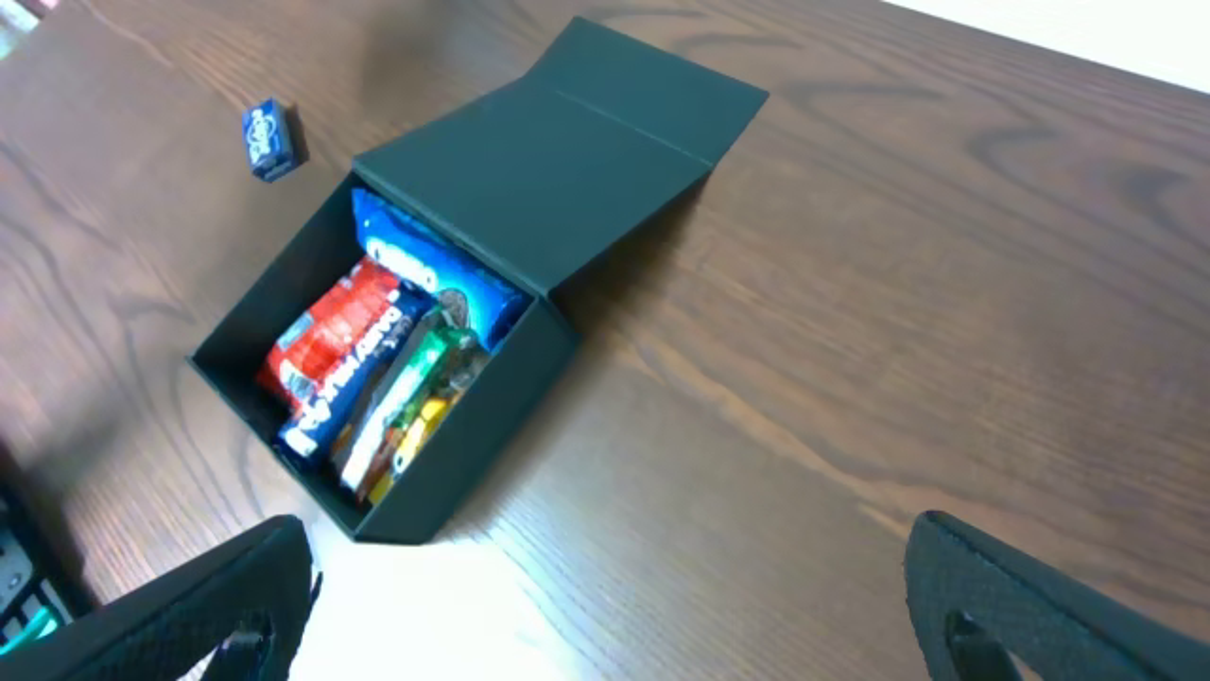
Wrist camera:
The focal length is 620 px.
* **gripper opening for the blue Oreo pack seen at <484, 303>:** 0.036 m
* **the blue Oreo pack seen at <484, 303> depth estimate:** 0.380 m
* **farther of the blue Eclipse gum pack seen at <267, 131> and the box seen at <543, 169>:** the blue Eclipse gum pack
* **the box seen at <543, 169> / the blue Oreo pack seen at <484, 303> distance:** 0.128 m
